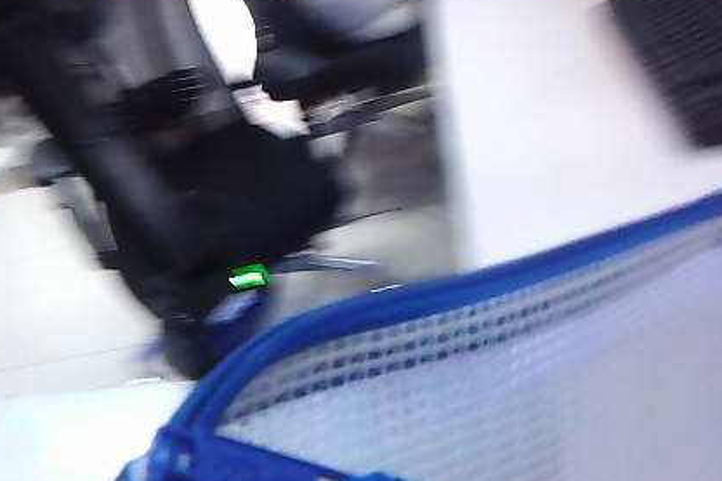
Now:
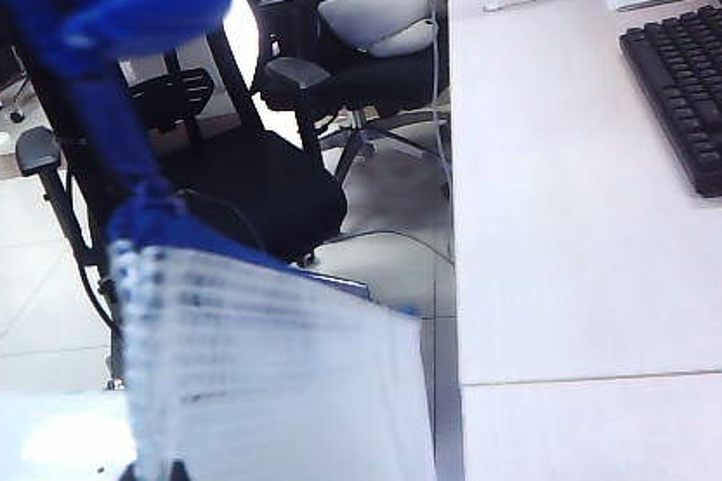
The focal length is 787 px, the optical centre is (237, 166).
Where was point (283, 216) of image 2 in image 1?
[294, 203]
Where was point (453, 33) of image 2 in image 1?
[445, 11]
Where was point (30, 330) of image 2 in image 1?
[54, 337]
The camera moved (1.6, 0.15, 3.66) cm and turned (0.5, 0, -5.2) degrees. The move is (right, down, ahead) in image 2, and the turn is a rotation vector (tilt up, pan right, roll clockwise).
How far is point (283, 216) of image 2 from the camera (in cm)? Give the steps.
Match in image 1: (294, 203)
Lens distortion: small
Corrected for the turn = (294, 203) rotated by (-0.5, 0, 5.2) degrees = (290, 215)
Disparity in x = 290 - 283 = 7 px, too small to triangulate
Depth ≈ 154.9 cm
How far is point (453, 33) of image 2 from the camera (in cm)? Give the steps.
Match in image 1: (445, 11)
Lens distortion: small
Corrected for the turn = (445, 11) rotated by (-0.5, 0, 5.2) degrees = (458, 38)
Disparity in x = 458 - 453 = 5 px, too small to triangulate
Depth ≈ 119.3 cm
